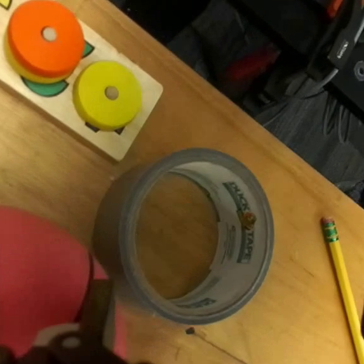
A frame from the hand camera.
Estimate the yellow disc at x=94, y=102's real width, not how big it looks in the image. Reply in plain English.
1.4 inches wide.
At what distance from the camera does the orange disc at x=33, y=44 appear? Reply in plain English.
The depth is 8.8 inches.
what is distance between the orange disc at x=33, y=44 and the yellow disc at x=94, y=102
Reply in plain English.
Best guess: 1.6 inches.
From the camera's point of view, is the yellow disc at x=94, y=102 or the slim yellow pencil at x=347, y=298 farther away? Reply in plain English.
Looks like the slim yellow pencil.
